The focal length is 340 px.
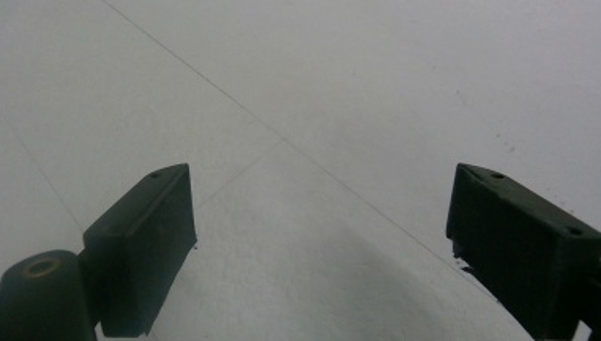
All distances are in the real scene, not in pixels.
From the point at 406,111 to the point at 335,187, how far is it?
60mm

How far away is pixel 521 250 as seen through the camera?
0.238 feet

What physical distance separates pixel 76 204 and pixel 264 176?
0.08 m

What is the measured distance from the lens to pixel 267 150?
0.16m

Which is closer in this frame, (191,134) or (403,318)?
(403,318)

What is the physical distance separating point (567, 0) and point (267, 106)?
0.23m

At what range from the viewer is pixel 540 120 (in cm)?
17.7

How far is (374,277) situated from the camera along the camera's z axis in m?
0.13

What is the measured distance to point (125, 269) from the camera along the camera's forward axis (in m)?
0.06

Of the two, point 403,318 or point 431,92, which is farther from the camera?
point 431,92

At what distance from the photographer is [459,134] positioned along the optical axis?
0.562ft

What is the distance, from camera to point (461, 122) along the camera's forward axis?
17.5 cm

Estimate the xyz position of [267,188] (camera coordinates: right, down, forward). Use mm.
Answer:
(-15, 8, 152)

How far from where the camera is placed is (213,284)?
0.13 m

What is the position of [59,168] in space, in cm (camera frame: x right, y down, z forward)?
(-11.3, -0.1, 15.7)

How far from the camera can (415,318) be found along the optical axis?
12.4 centimetres

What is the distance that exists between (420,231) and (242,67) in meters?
0.13

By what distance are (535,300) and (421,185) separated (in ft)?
0.28

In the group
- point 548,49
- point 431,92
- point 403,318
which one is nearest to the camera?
point 403,318

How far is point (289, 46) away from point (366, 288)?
146 millimetres

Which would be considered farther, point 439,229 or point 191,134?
point 191,134

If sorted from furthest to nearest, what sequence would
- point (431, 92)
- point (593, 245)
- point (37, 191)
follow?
point (431, 92) > point (37, 191) > point (593, 245)

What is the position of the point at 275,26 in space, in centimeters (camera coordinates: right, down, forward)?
(-1.6, -9.3, 21.9)
